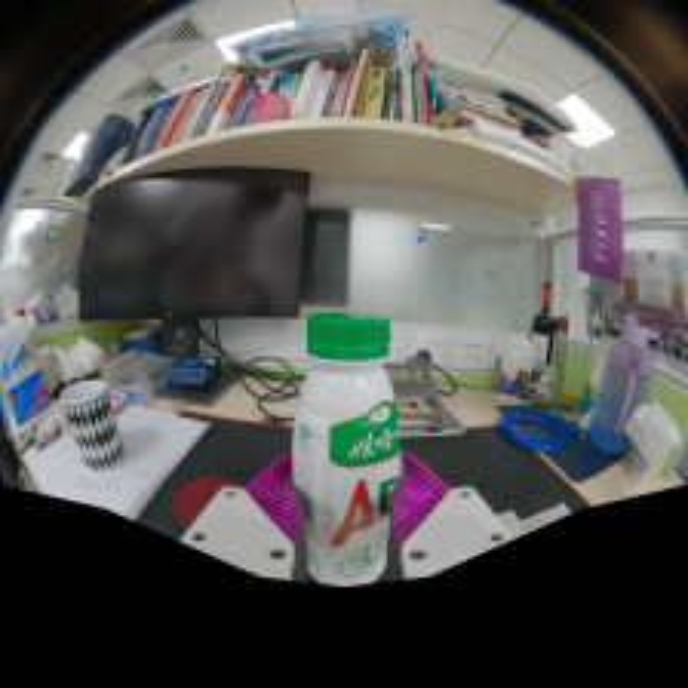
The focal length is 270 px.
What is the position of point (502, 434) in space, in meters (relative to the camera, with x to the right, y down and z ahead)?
(0.264, 0.156, 0.378)

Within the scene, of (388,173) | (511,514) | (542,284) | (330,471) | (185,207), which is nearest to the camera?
(330,471)

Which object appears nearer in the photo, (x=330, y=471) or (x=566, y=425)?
(x=330, y=471)

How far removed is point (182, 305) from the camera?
479mm

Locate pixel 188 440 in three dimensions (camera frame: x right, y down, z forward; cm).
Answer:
(-21.8, 13.6, 30.8)

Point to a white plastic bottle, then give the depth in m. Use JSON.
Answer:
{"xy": [351, 449], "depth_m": 0.097}

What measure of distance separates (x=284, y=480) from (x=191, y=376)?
473 mm

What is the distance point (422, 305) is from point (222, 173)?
55.1 cm

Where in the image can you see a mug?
[93, 425]

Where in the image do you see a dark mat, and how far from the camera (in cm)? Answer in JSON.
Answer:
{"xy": [529, 471], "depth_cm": 27.0}

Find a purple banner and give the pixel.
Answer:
(597, 225)

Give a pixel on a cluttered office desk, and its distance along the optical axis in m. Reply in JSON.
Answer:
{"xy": [462, 468], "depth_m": 0.303}

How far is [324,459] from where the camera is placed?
0.322 ft

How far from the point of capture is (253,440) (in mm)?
353

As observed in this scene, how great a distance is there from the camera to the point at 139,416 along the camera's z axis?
33.7cm

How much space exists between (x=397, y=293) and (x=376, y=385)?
1.790 feet

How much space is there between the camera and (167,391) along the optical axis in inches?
17.72

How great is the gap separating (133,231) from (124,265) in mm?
76

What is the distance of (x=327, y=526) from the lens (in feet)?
0.33

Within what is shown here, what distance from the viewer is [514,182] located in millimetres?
396

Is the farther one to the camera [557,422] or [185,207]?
[185,207]

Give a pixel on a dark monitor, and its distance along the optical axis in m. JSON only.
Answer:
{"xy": [198, 244], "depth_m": 0.461}

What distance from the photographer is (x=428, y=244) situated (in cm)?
59.3
